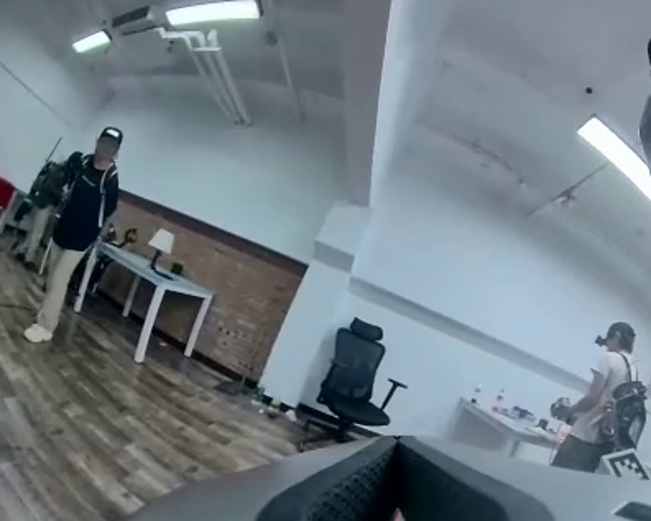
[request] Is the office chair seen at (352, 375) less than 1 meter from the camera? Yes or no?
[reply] No.
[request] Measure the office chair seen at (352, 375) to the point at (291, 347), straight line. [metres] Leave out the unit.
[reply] 0.64
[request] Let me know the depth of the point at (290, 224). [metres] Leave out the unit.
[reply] 2.74
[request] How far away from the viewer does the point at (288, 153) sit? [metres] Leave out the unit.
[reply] 3.01
